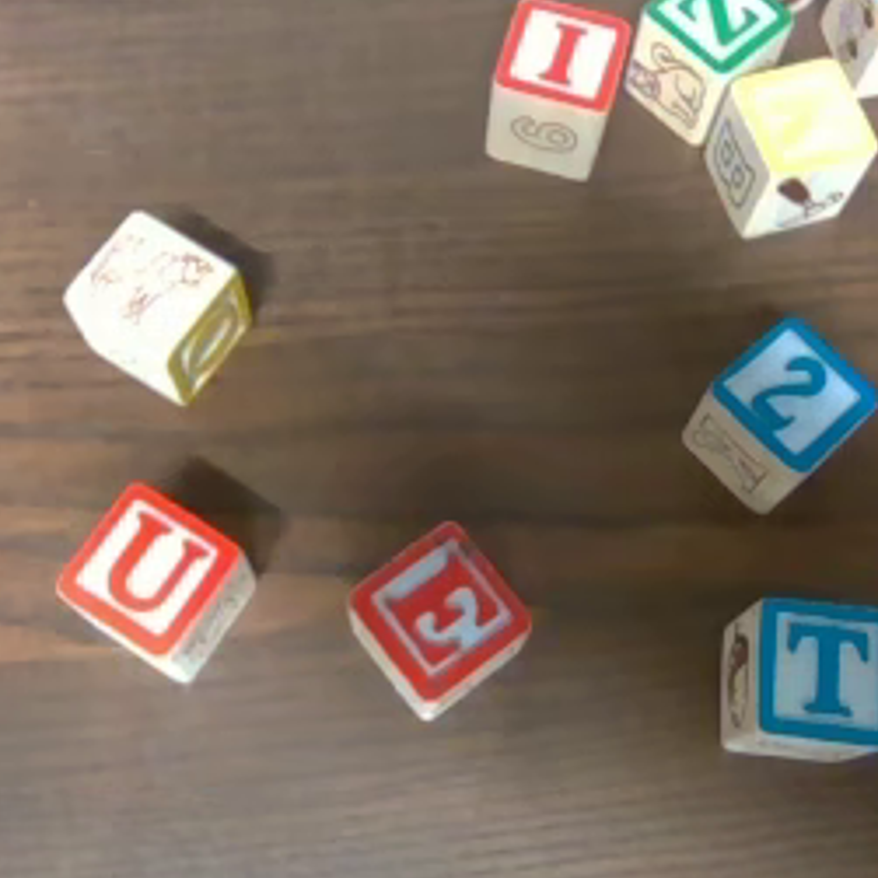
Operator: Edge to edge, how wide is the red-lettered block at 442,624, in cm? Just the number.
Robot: 3.1
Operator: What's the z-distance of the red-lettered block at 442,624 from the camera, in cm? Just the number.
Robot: 24.3
